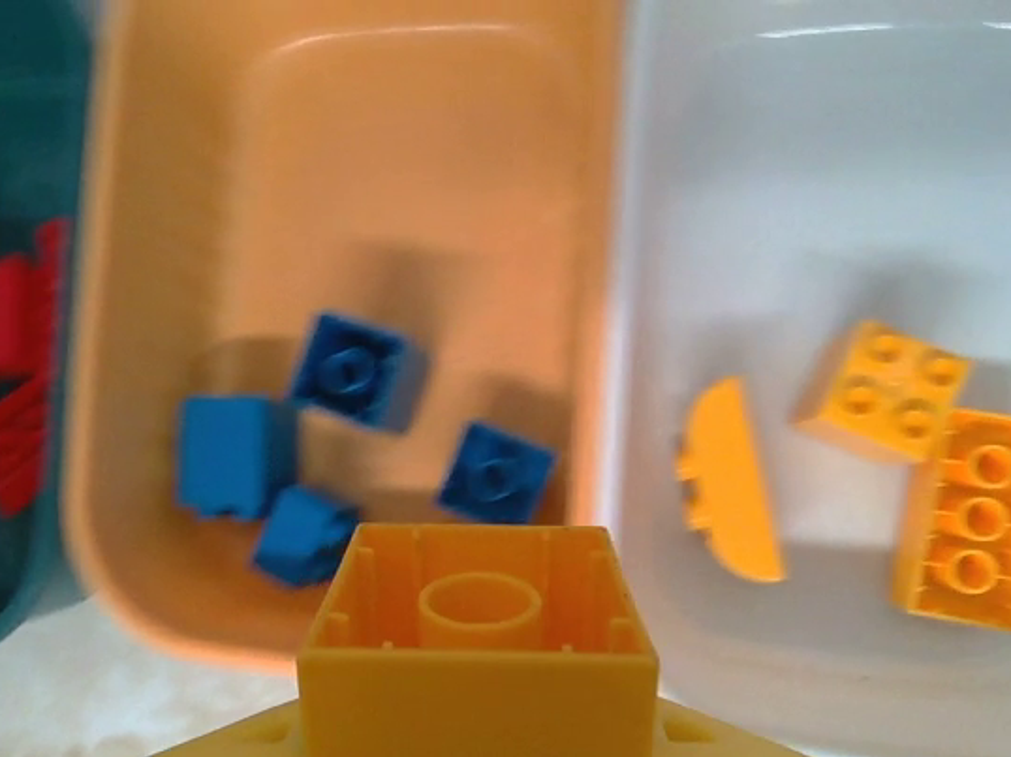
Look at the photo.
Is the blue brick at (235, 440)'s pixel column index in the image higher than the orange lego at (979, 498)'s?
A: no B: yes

A

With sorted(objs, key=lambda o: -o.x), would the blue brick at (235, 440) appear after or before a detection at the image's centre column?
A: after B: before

A

